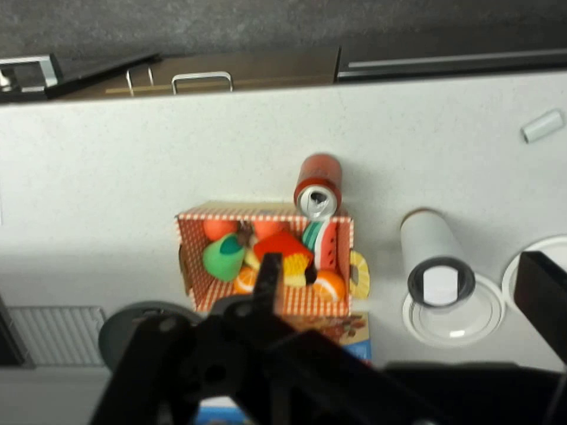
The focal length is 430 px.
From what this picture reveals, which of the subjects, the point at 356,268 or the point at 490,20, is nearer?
the point at 356,268

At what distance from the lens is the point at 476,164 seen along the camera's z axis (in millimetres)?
596

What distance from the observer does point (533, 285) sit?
141 millimetres

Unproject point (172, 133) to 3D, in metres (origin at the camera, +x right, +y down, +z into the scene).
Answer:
(-0.164, -0.117, 0.657)

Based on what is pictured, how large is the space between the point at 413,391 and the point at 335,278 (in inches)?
22.86

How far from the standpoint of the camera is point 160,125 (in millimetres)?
654

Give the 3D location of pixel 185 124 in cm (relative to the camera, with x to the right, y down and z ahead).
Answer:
(-14.3, -12.9, 64.6)

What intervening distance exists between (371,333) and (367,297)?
0.415 feet

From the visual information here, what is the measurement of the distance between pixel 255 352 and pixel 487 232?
62.7 centimetres

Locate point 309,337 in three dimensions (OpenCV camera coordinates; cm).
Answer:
(0.6, 2.8, 9.7)

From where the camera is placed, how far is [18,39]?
1.577m

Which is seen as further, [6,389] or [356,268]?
[6,389]

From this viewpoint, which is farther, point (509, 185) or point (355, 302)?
point (355, 302)

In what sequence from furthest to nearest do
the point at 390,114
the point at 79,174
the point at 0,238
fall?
the point at 0,238
the point at 79,174
the point at 390,114

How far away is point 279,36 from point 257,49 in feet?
0.280

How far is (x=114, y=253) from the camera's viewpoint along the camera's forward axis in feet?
2.563

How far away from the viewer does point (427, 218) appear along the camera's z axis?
1.976ft

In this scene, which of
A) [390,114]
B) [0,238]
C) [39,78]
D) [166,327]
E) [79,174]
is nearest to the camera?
[166,327]

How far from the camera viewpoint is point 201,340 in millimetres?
113

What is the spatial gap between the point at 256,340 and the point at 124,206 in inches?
26.65

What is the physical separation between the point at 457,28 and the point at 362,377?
1.458 meters

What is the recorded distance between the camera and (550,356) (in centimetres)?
74.0

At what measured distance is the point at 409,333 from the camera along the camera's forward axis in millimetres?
764
